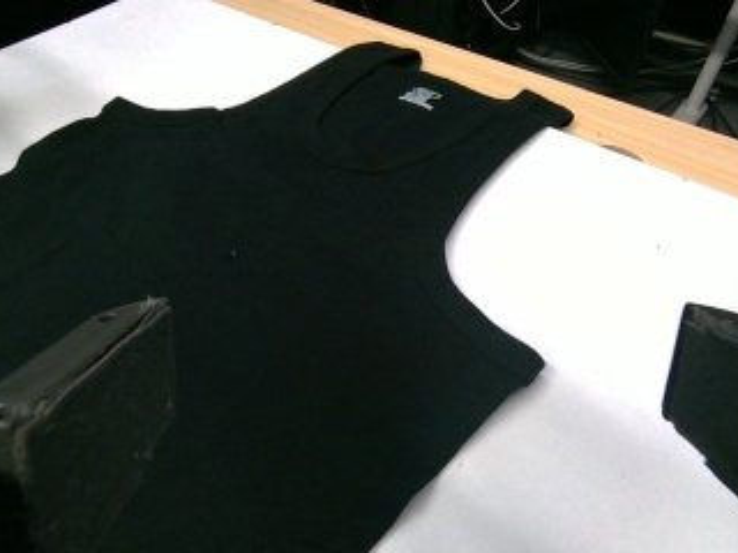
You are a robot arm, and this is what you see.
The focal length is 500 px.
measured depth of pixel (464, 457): 22 centimeters
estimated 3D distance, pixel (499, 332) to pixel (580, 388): 4 centimeters
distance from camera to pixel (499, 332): 25 centimeters
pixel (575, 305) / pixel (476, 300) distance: 5 centimeters
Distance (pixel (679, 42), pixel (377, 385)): 174 centimeters
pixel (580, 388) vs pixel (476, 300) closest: pixel (580, 388)
